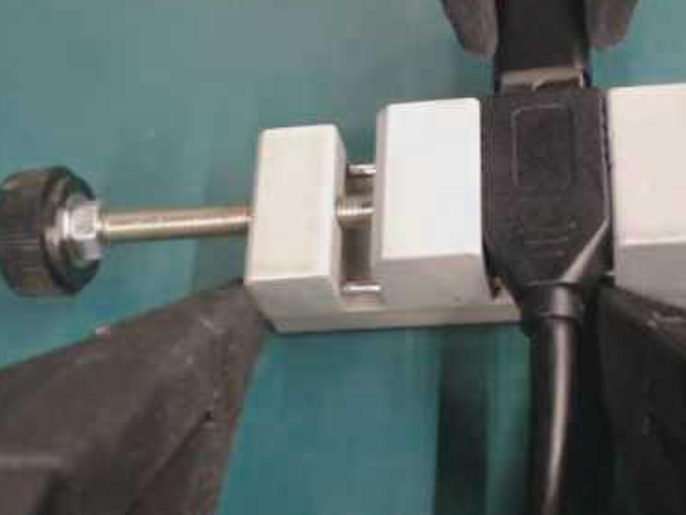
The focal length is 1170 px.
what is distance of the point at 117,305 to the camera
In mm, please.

175 mm

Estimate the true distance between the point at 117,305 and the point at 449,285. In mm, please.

50 mm

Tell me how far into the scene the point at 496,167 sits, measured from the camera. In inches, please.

6.3 in

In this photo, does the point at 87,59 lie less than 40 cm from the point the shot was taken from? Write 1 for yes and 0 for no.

1

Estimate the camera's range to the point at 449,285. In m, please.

0.160 m

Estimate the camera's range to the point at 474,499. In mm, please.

151 mm

